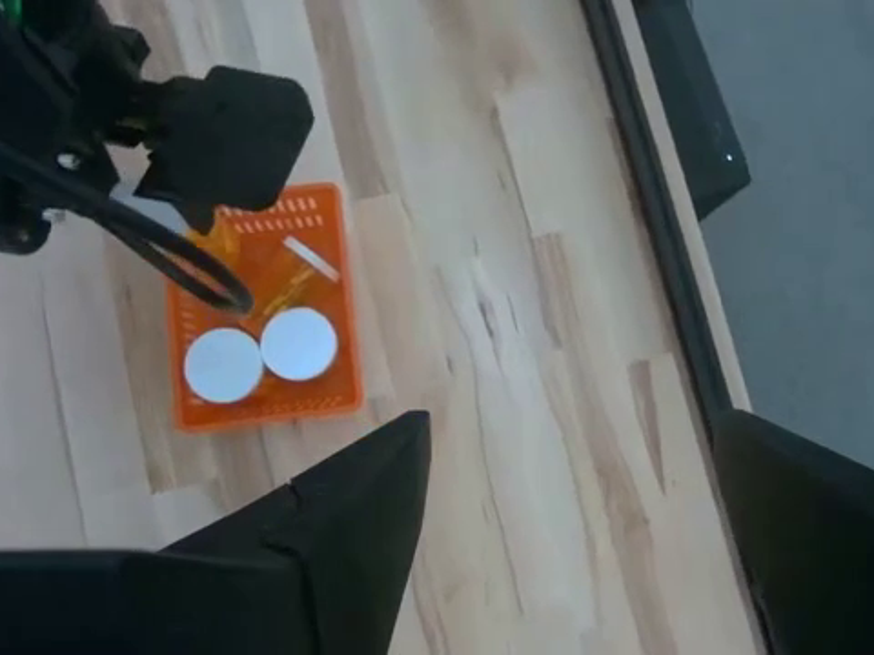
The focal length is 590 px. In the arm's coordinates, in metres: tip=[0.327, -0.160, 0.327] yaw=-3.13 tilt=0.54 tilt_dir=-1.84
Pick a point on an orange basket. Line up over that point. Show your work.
Orange basket: at (304, 217)
Spot straight below the gripper: (455, 427)
Offset right in the image ≈ -0.112 m
Offset up in the image ≈ 0.148 m
Image right, in the arm's axes = (cos(yaw), sin(yaw)) = (cos(-3.13), sin(-3.13)) = (-1.000, -0.012)
Image up, in the arm's axes = (-sin(yaw), cos(yaw)) = (0.012, -1.000)
Move = offset right · image right + offset up · image up = -0.112 · (-1.000, -0.012) + 0.148 · (0.012, -1.000) = (0.114, -0.147) m
New position = tip + move = (0.327, -0.160) + (0.114, -0.147) = (0.441, -0.307) m
Length of the move = √(0.114² + (-0.147)²) = 0.186 m
Lined up before the move (within 0.02 m)? 0.186 ≥ 0.02, so no
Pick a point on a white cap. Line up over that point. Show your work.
White cap: at (301, 339)
Spot straight below the gripper: (455, 427)
Offset right in the image ≈ -0.100 m
Offset up in the image ≈ 0.053 m
Image right, in the arm's axes = (cos(yaw), sin(yaw)) = (cos(-3.13), sin(-3.13)) = (-1.000, -0.012)
Image up, in the arm's axes = (-sin(yaw), cos(yaw)) = (0.012, -1.000)
Move = offset right · image right + offset up · image up = -0.100 · (-1.000, -0.012) + 0.053 · (0.012, -1.000) = (0.101, -0.052) m
New position = tip + move = (0.327, -0.160) + (0.101, -0.052) = (0.428, -0.212) m
Length of the move = √(0.101² + (-0.052)²) = 0.114 m
Lined up before the move (within 0.02 m)? 0.114 ≥ 0.02, so no
